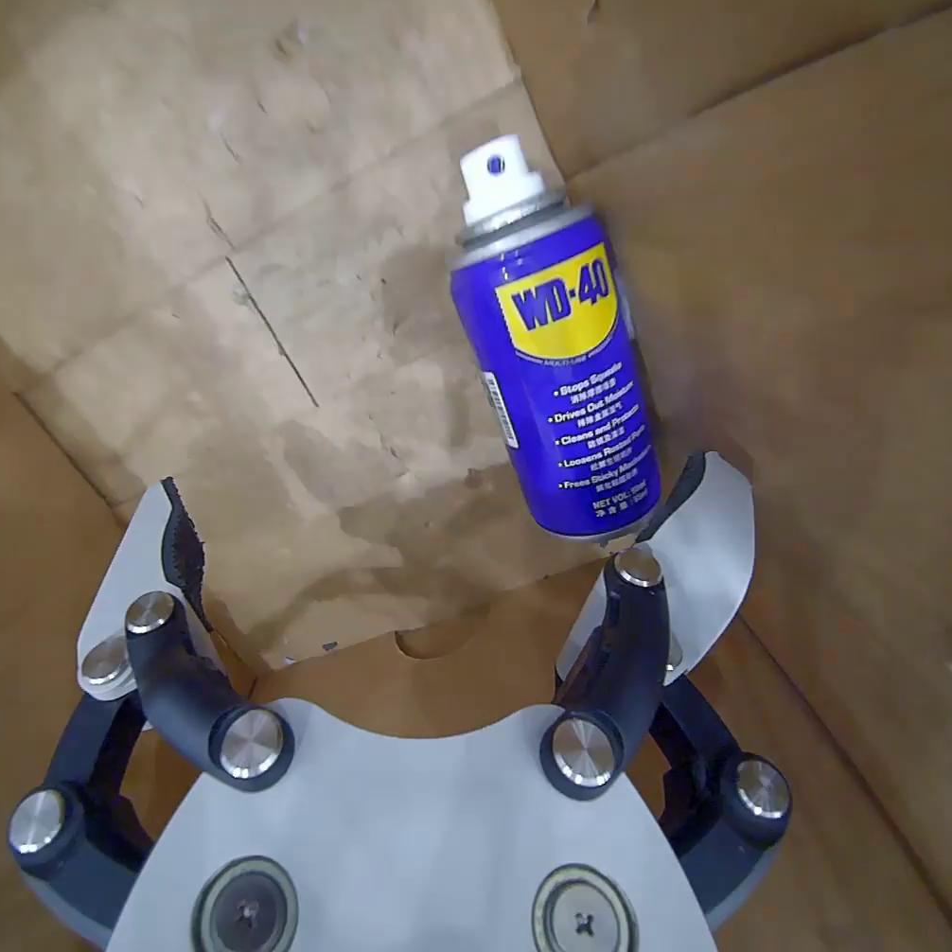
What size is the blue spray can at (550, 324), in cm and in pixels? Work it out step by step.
Real size ≈ 12.7 cm
Edges: (484, 143), (626, 532)
Size in the image = sqrt((626 - 484)^2 + (532 - 143)^2) = 414 px
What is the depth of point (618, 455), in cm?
13.1
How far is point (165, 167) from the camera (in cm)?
14.3
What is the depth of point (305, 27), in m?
0.126
